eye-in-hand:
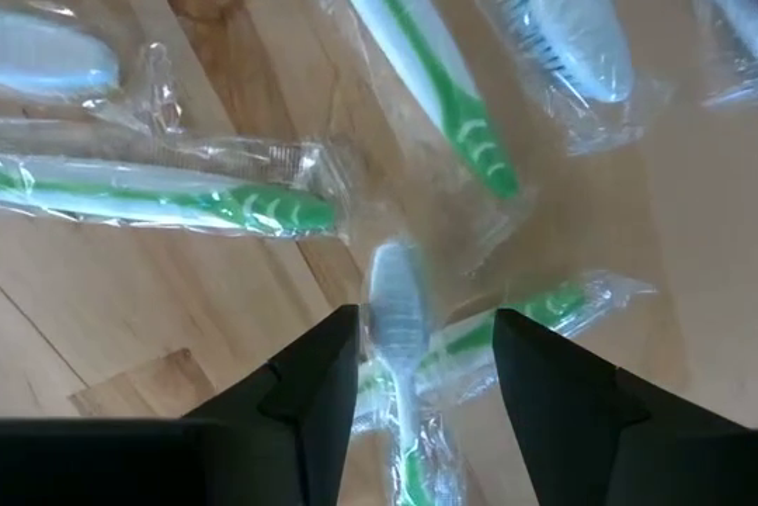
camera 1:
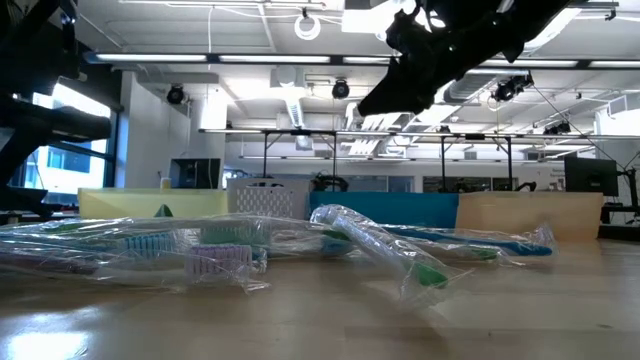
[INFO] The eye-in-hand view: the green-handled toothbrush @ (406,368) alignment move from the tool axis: Left 0.5 centimetres and down 1.4 centimetres
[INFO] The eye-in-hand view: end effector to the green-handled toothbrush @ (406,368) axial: 0.7 centimetres
